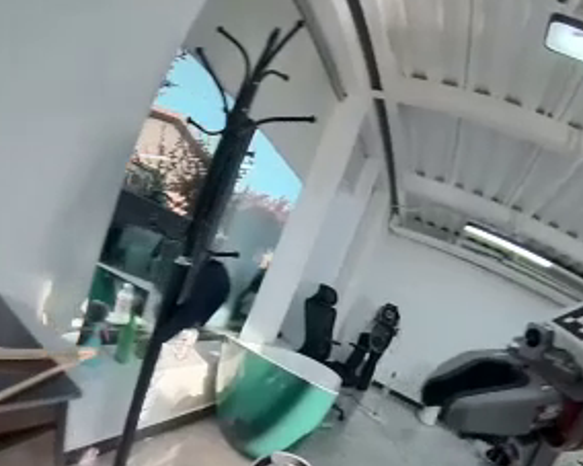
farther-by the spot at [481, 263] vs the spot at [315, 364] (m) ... 1.8
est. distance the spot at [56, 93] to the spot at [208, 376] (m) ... 1.5
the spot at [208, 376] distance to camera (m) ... 1.6
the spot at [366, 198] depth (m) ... 3.3
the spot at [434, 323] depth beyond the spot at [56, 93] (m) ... 3.5
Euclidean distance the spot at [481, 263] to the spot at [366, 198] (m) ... 2.1
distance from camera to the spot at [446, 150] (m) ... 3.1
